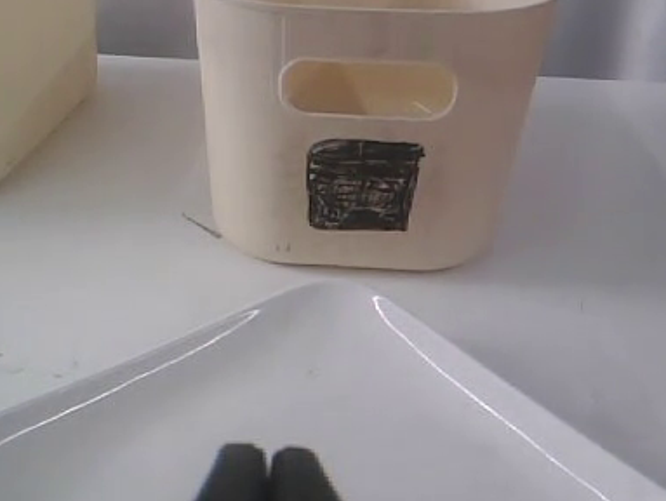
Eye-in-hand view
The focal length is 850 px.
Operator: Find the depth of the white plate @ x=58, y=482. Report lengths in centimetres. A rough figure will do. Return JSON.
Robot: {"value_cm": 33}
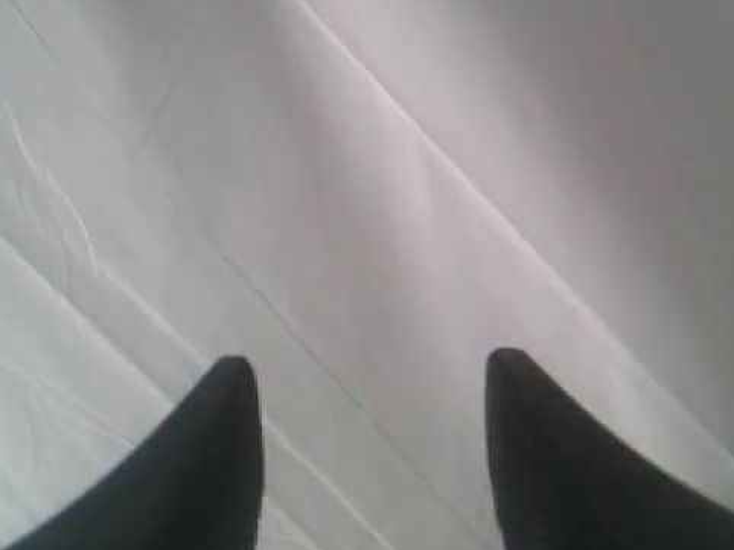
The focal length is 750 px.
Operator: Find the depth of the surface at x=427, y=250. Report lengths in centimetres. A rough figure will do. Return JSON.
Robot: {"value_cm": 39}
